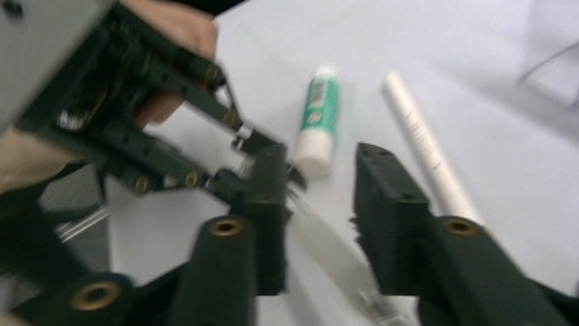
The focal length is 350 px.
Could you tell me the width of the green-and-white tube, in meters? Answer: 0.025 m
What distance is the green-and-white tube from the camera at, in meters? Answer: 0.240 m
